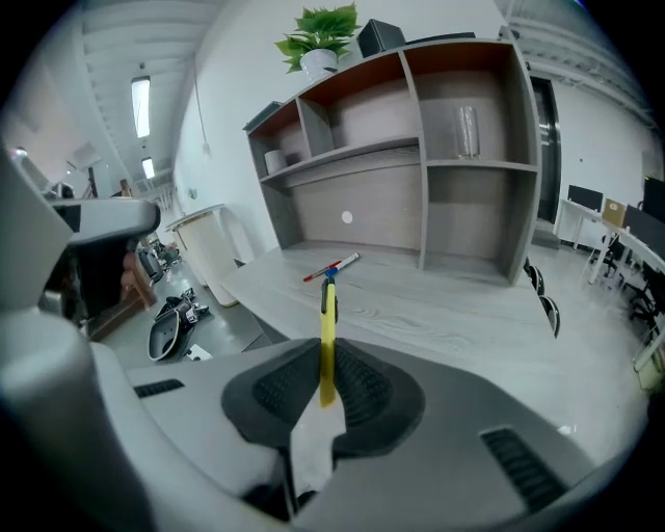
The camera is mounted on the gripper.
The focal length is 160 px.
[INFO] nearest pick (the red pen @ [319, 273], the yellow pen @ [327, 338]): yellow pen
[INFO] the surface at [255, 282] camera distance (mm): 523
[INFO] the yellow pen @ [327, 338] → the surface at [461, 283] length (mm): 388
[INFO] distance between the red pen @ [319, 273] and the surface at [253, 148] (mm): 599
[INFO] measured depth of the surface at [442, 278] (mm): 350
